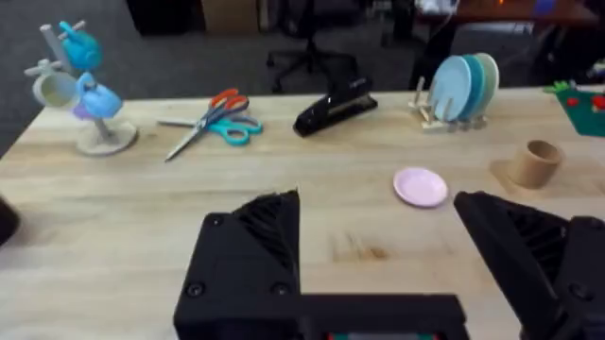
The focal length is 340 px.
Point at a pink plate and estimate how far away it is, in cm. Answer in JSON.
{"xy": [420, 185], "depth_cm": 53.7}
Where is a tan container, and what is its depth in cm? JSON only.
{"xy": [535, 162], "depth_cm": 50.7}
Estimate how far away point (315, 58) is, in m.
2.418
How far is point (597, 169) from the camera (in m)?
0.567
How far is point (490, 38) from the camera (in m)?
2.875
